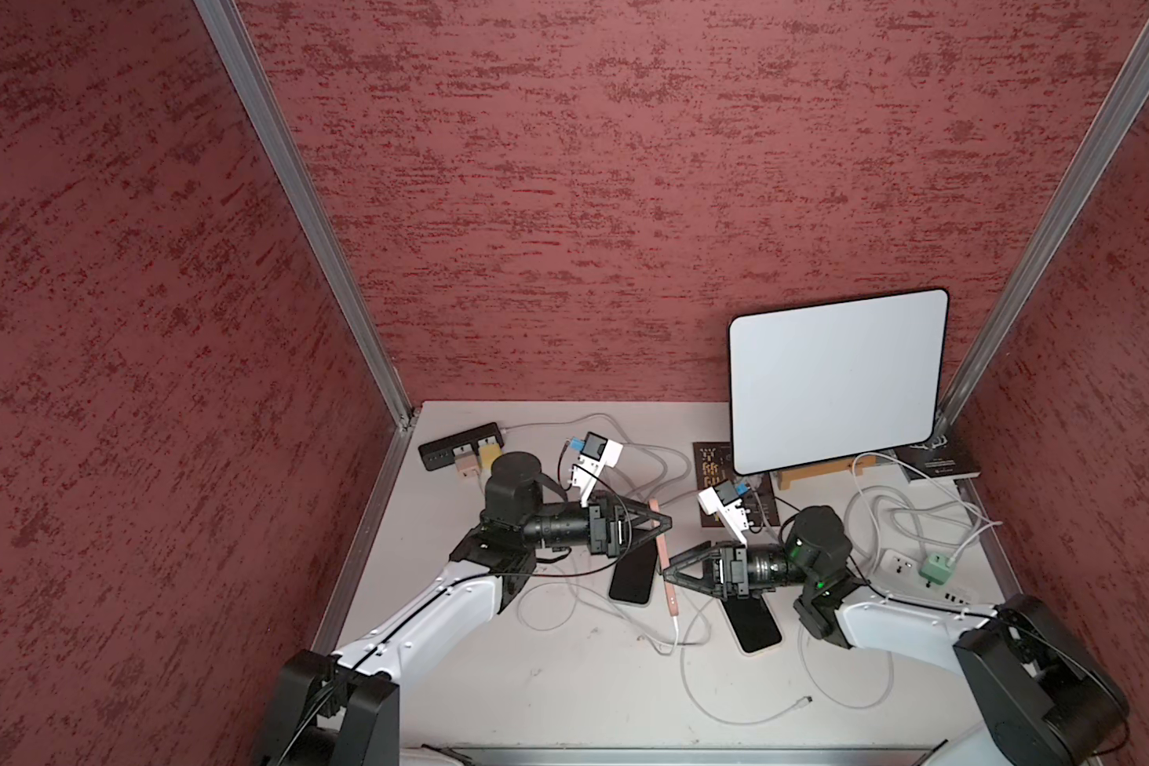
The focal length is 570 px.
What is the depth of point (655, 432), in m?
1.232
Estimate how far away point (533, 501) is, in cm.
66.0
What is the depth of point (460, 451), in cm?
112.0
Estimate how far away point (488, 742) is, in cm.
81.6
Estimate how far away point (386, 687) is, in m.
0.437
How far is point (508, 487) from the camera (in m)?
0.622
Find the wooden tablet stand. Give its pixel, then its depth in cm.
(785, 479), 107.4 cm
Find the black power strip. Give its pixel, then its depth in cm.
(439, 454), 111.5 cm
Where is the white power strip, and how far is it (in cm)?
(893, 569), 96.6 cm
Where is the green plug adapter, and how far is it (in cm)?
(936, 568), 92.2 cm
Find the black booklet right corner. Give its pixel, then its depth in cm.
(942, 458), 114.2 cm
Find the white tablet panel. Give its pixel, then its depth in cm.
(839, 380), 105.9 cm
